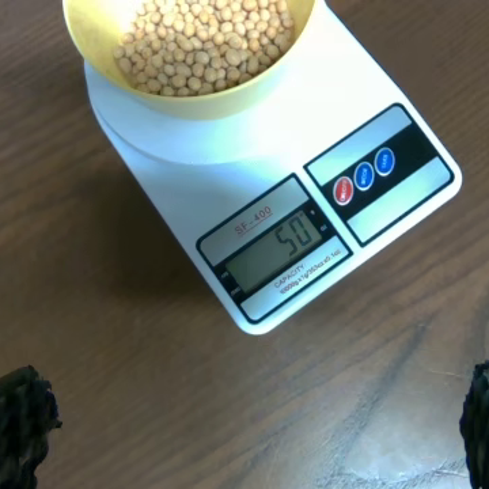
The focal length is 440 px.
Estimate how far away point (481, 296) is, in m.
0.247
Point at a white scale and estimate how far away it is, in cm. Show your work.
Location: (287, 185)
Edges: (159, 211), (374, 61)
Apparent size = √((374 - 159)² + (211 - 61)²) = 262 px
Actual size ≈ 15.0 cm
Depth = focal length · actual size / apparent size = 440 · 15.0 / 262 = 25.2 cm
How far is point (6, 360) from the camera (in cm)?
25.3
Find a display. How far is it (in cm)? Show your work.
Location: (280, 246)
Edges: (235, 278), (312, 224)
Apparent size = √((312 - 235)² + (278 - 224)²) = 94 px
Actual size ≈ 5.1 cm
Depth = focal length · actual size / apparent size = 440 · 5.1 / 94 = 23.9 cm
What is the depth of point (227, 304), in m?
0.236
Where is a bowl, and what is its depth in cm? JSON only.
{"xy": [99, 19], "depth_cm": 21.3}
